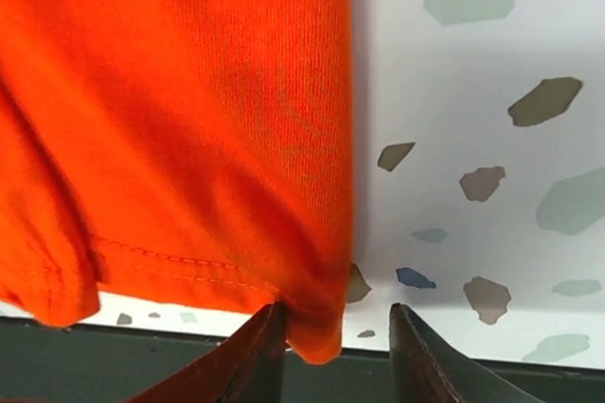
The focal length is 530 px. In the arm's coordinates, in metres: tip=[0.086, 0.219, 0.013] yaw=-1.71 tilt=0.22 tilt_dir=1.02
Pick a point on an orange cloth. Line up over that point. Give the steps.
Orange cloth: at (126, 93)
Spot straight below the gripper: (336, 317)
Offset right in the picture ≈ -0.047 m
Offset up in the picture ≈ 0.063 m
Picture right, in the arm's axes = (cos(yaw), sin(yaw)) = (cos(-1.71), sin(-1.71)) = (-0.139, -0.990)
Picture up, in the arm's axes = (-sin(yaw), cos(yaw)) = (0.990, -0.139)
Move = offset right * picture right + offset up * picture up = -0.047 * (-0.139, -0.990) + 0.063 * (0.990, -0.139) = (0.069, 0.038) m
Goal = tip + move = (0.086, 0.219) + (0.069, 0.038) = (0.155, 0.257) m
Length of the move = sqrt(0.069^2 + 0.038^2) = 0.079 m
Lined up already (within 0.02 m)? 0.079 >= 0.02, so no
